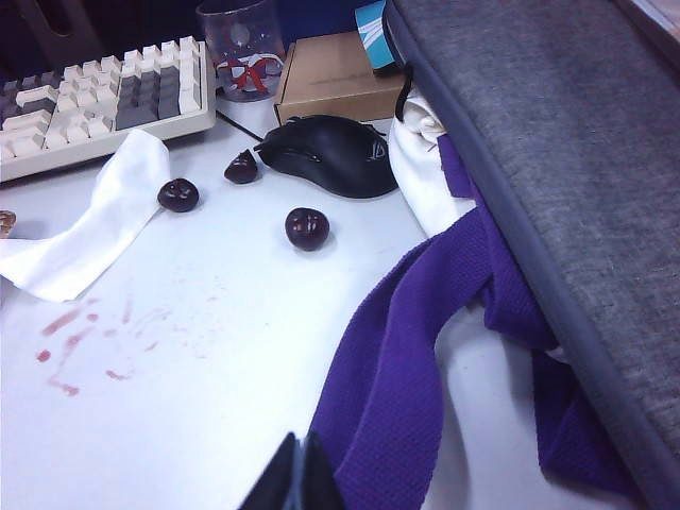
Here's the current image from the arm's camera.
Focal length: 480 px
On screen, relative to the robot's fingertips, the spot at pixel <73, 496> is lower.
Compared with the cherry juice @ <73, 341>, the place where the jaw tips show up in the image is lower.
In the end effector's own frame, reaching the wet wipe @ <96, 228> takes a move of 18 cm to the left, 9 cm down and 25 cm forward.
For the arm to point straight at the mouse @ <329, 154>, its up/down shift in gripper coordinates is 4 cm down.
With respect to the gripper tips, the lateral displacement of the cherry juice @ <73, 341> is 16 cm to the left.
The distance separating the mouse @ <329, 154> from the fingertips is 28 cm.
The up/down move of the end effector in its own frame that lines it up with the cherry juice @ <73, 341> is 11 cm down.
